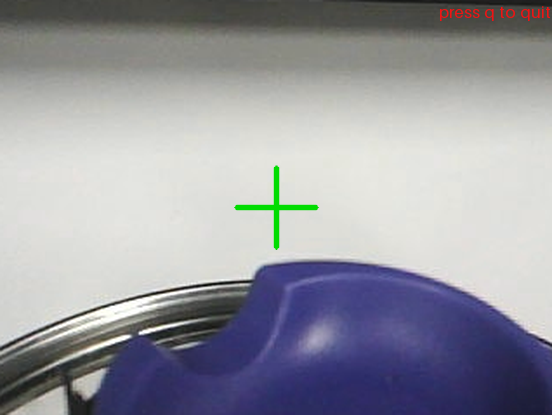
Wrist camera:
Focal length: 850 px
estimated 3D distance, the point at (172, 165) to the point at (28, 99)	6.7 cm
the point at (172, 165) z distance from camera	39.6 cm
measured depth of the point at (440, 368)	11.8 cm
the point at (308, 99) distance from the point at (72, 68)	10.6 cm
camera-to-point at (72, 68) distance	36.8 cm
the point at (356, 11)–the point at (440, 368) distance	29.6 cm
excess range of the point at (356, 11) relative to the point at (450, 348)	27.2 cm
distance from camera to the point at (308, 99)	40.2 cm
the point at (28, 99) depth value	36.8 cm
